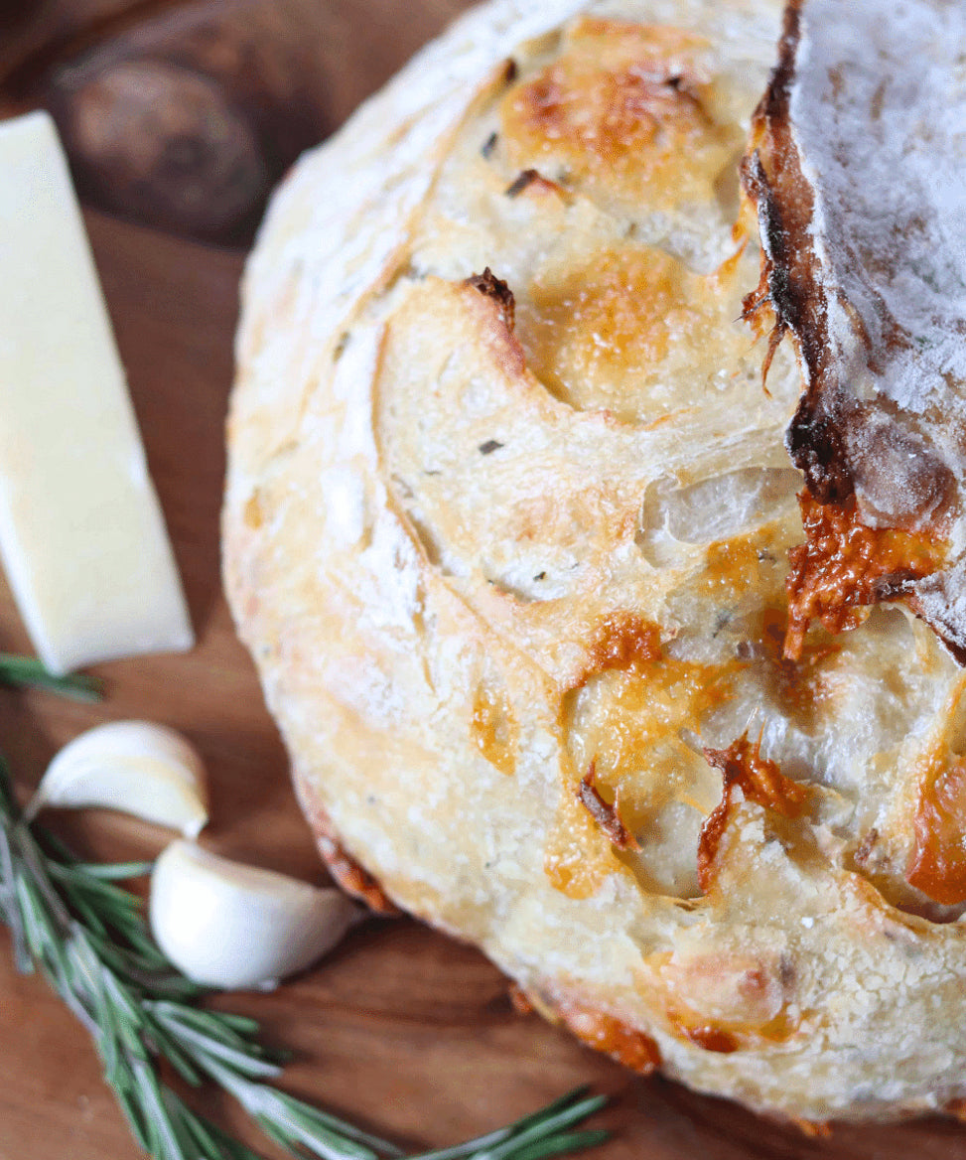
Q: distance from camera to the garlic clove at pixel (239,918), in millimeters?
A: 254 millimeters
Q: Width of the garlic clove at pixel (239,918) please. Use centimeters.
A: 1.7 centimeters
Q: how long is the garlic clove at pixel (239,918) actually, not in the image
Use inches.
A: 1.1 inches
